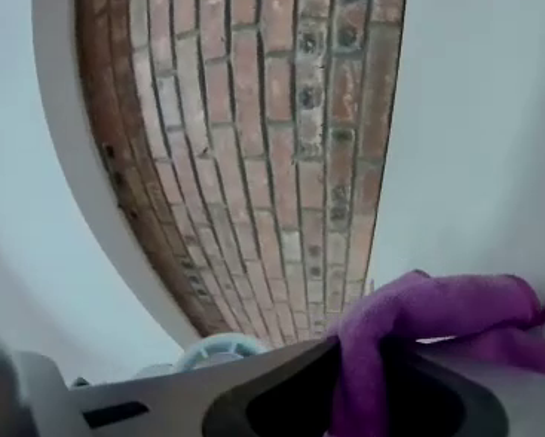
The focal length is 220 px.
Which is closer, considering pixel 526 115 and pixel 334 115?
pixel 526 115

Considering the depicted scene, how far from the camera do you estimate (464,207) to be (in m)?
0.141

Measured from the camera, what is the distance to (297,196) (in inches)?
19.70

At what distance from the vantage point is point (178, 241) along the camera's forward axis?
2.280 ft

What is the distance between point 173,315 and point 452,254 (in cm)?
92.1

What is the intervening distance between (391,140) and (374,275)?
312 millimetres

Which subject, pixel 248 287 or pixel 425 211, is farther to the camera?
pixel 248 287

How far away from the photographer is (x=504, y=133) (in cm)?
8.8

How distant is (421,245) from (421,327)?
0.196m

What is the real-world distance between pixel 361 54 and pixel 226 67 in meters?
0.242

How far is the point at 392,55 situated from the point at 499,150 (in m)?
0.305

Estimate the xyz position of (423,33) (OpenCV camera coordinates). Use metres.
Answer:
(0.166, -0.242, 0.191)

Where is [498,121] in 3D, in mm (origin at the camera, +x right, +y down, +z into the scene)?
(144, -71, 92)

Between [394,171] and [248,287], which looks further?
[248,287]

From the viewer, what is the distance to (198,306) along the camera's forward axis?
90.3 centimetres

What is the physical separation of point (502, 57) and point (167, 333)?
1.024 metres

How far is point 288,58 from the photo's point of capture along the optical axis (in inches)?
13.88

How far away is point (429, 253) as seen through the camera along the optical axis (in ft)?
0.673

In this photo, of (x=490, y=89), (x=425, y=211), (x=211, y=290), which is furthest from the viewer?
(x=211, y=290)

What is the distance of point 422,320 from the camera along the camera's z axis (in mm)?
77

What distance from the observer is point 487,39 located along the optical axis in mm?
87

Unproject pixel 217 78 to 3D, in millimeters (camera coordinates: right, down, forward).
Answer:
(-117, -260, 407)

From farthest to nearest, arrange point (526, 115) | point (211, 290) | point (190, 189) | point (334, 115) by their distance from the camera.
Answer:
point (211, 290) → point (190, 189) → point (334, 115) → point (526, 115)
